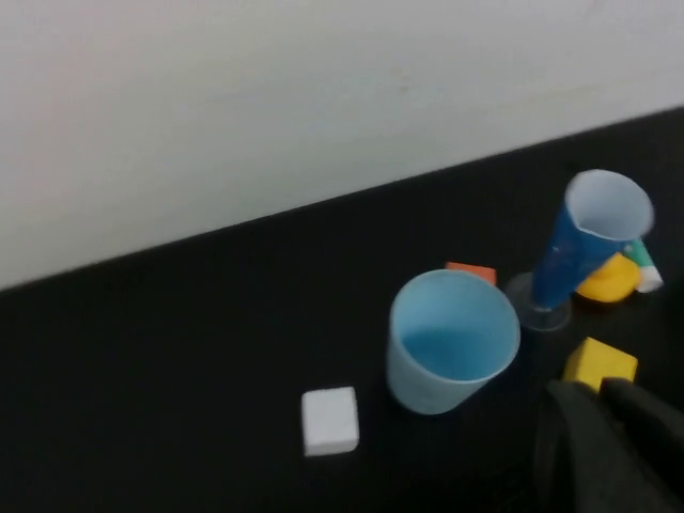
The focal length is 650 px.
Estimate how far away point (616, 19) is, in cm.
53.8
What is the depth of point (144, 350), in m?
0.492
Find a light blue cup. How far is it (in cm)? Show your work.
Position in the image: (454, 328)
Endpoints: (453, 270), (453, 407)
Size in pixels = 407 - 270 = 137 px
Real size ≈ 9.4 cm
Distance from the camera = focal length × real size / size in pixels = 650 × 9.4 / 137 = 44.6 cm
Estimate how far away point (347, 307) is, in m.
0.527
